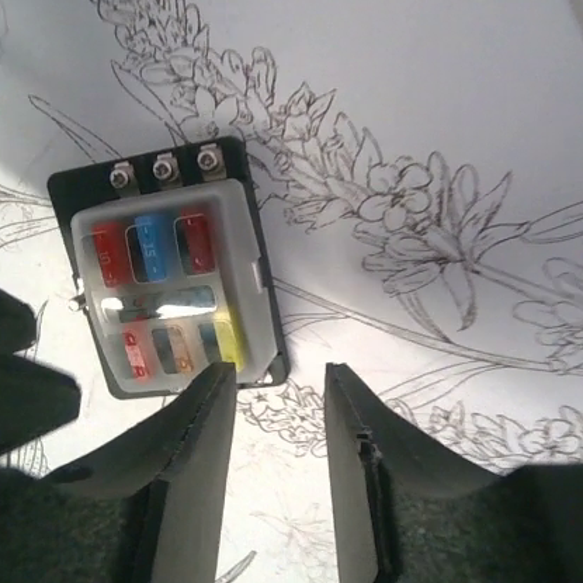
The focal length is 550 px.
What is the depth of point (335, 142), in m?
0.17
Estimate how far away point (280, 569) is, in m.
0.23
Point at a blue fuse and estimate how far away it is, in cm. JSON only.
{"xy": [149, 236], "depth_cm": 15.7}
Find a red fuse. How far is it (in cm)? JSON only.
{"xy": [108, 236], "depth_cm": 16.1}
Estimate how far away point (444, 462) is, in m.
0.08
